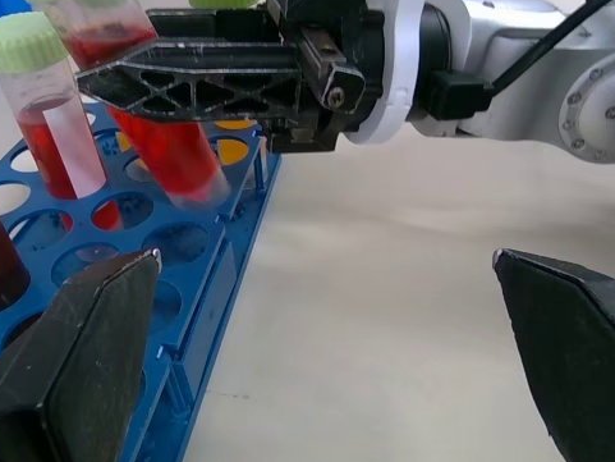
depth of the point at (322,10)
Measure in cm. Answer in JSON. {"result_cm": 16.7}
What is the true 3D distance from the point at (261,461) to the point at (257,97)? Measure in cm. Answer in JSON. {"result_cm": 13.6}
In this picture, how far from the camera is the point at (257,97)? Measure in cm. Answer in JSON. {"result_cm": 16.7}
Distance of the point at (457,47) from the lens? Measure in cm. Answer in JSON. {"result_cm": 19.7}
